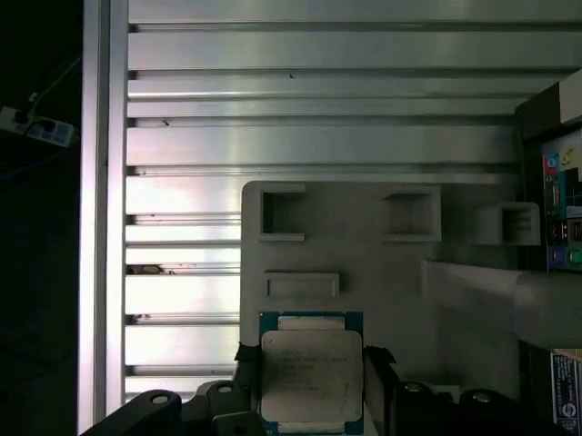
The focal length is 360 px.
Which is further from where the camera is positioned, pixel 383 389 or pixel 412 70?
pixel 412 70

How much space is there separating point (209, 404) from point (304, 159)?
21.7 cm

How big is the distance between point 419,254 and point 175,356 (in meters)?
0.21

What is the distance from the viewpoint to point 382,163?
0.955 feet

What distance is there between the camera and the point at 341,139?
291 mm

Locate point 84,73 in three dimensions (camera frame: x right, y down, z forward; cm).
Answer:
(-16.9, -12.3, 29.3)

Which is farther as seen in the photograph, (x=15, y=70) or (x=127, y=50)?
(x=15, y=70)

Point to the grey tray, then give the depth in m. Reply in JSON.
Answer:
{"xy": [391, 273], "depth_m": 0.280}

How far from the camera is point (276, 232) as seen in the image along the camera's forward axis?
28.2 cm

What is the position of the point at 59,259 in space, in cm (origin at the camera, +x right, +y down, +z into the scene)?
(-71.3, 11.2, 110.7)

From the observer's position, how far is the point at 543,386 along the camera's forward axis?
268 mm

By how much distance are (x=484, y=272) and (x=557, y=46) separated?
232mm

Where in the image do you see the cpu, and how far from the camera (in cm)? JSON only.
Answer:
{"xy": [311, 376], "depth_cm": 15.0}

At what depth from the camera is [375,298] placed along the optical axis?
280 millimetres

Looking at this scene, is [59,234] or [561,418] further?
[59,234]

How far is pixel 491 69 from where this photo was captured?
29.5 centimetres

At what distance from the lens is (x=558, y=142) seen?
25.7 cm

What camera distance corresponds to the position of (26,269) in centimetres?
110.5

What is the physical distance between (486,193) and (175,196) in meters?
0.25
